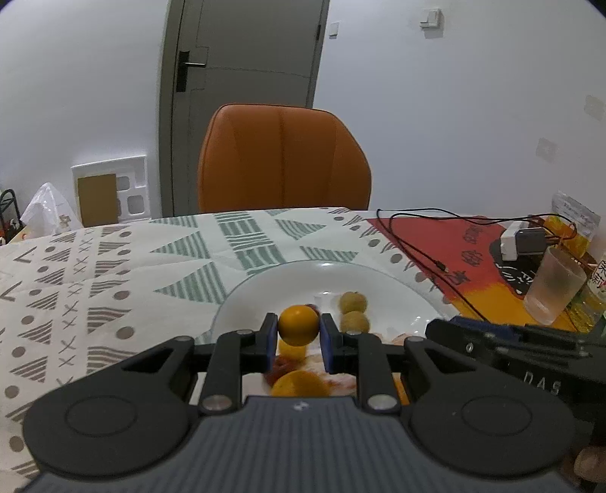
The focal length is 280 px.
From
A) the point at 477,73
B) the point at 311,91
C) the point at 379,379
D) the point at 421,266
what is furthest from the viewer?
the point at 311,91

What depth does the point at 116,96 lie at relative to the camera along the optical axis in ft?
3.50

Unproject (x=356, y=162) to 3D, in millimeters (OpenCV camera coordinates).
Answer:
(155, -249, 734)

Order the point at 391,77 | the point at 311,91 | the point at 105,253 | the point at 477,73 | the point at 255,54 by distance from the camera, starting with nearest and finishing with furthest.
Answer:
the point at 105,253
the point at 477,73
the point at 391,77
the point at 255,54
the point at 311,91

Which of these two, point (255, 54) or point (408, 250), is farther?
point (255, 54)

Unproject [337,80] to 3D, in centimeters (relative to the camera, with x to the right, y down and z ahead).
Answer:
(19.8, -92.1, 129.6)

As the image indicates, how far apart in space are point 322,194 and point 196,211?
108.6cm

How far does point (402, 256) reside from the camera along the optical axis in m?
0.36

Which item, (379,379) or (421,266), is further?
(421,266)

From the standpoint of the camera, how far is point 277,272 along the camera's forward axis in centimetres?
26.6

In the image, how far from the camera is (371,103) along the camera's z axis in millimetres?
1110

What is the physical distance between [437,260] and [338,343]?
375 mm

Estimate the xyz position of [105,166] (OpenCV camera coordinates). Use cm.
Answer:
(-105.3, -47.1, 120.9)

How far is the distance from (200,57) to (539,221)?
62.84 inches

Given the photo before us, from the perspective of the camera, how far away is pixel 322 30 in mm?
1284

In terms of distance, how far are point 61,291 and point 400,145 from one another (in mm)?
1132

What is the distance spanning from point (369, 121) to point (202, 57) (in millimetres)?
928

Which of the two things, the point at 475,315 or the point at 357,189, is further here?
the point at 357,189

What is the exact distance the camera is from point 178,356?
0.08m

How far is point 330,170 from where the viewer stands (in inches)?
29.45

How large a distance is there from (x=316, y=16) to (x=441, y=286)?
1681 millimetres

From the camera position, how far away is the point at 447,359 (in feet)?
0.26

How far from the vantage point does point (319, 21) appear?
124.9 cm
